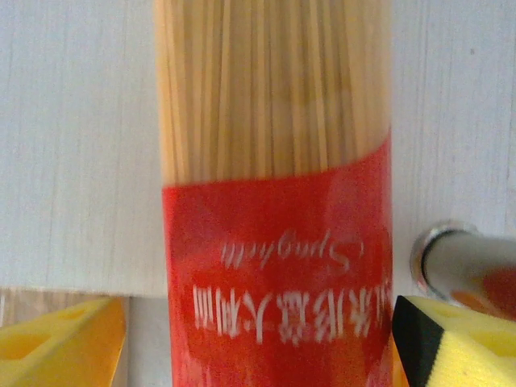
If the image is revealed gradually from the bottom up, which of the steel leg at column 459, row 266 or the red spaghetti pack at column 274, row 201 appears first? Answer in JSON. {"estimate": "the steel leg"}
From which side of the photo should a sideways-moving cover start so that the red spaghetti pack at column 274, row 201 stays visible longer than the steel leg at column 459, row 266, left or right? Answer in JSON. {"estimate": "right"}
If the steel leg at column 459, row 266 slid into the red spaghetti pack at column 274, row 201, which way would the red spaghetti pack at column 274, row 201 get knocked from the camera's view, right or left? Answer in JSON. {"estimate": "left"}
